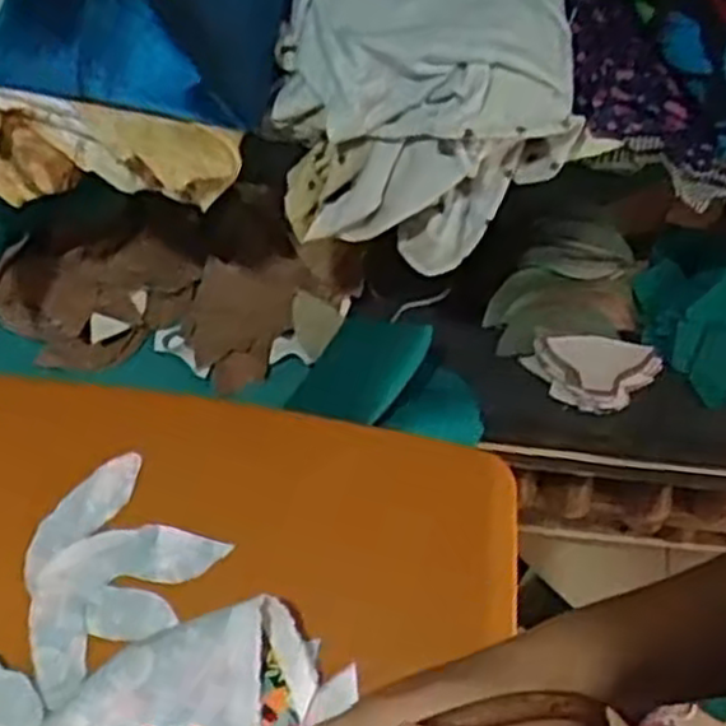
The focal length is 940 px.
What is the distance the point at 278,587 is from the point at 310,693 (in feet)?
0.299

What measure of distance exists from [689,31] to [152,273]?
0.488 metres

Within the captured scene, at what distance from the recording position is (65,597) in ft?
1.945

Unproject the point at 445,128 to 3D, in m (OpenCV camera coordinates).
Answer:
(0.048, -0.138, 0.561)

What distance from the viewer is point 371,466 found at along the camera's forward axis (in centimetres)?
63.8

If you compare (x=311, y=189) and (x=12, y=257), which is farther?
(x=12, y=257)

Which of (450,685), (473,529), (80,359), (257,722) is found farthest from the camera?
(80,359)

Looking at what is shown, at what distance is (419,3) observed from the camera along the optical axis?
1.873 feet

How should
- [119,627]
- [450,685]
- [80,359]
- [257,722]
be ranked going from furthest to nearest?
[80,359]
[119,627]
[257,722]
[450,685]

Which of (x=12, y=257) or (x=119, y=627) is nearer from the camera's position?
(x=119, y=627)

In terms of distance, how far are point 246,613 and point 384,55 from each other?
0.338 metres

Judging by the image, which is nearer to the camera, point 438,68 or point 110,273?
point 438,68

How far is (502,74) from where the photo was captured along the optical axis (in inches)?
22.15

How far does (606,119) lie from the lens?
60.9 cm

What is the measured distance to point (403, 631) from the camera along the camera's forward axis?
2.090 ft

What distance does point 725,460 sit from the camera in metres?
0.784

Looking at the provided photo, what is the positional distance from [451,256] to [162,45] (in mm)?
228

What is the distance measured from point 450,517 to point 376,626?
0.090m

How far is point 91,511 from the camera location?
624 millimetres

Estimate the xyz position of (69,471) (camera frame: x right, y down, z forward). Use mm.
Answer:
(-203, 76, 645)

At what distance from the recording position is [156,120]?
60.6 centimetres

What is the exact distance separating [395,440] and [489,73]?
0.245m

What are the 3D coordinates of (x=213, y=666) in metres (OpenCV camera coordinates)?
(-0.085, 0.173, 0.525)
